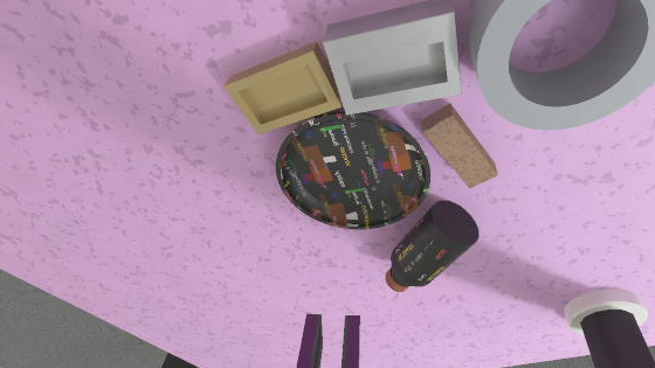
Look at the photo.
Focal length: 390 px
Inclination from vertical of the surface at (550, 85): 0 degrees
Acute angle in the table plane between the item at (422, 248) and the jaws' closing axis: 66 degrees
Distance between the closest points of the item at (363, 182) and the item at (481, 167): 1.0 cm
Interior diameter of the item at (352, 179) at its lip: 13.7 cm
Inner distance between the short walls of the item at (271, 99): 6.5 cm
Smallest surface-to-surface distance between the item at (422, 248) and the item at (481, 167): 3.7 cm
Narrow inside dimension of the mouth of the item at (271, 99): 3.4 cm
